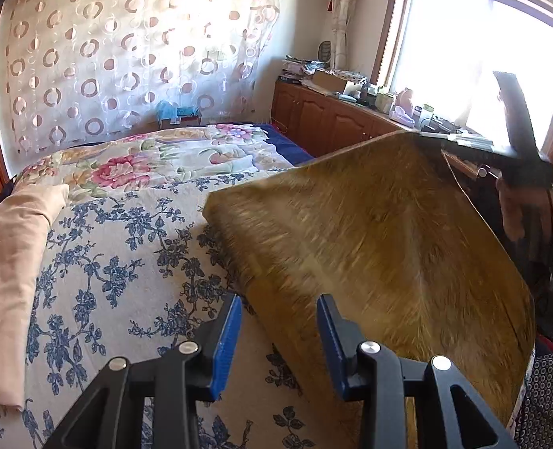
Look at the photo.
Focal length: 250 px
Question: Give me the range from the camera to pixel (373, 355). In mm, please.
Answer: Maybe 67 millimeters.

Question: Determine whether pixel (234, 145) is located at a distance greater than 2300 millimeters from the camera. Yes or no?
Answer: no

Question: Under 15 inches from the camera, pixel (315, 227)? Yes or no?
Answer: yes

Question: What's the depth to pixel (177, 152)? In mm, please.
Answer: I'd say 979 millimeters.

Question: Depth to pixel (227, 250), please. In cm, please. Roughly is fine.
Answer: About 21 centimeters from the camera.

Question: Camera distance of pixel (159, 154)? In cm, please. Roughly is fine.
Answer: That's 95 centimeters.

